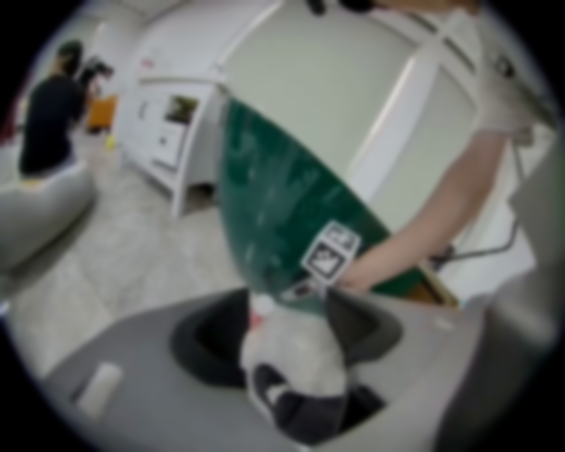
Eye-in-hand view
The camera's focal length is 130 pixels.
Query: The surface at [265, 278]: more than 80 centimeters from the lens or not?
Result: no
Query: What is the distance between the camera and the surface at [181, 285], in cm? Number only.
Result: 41.8
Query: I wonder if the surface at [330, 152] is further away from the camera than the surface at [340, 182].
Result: yes
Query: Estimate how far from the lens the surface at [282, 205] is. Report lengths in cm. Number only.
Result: 29.5
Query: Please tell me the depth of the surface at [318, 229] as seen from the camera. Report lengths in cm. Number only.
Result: 30.9
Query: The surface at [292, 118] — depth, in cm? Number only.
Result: 89.5
